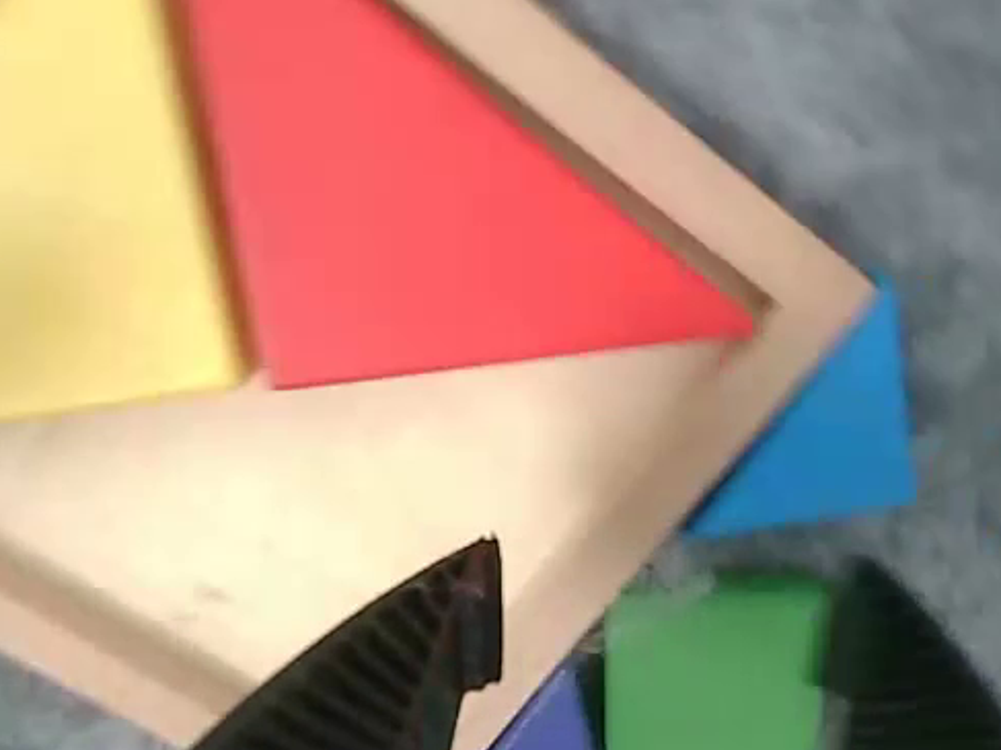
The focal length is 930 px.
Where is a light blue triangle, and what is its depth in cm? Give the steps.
Position in the image: (823, 434)
Endpoints: (785, 406), (903, 502)
Size in pixels = √((903 - 785)² + (502 - 406)²) = 152 px
Actual size ≈ 2.3 cm
Distance = focal length × actual size / size in pixels = 930 × 2.3 / 152 = 14.1 cm
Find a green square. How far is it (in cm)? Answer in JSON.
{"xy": [710, 681], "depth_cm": 14.9}
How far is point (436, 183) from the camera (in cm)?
12.3
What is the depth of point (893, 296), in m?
0.13
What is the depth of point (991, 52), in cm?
12.3
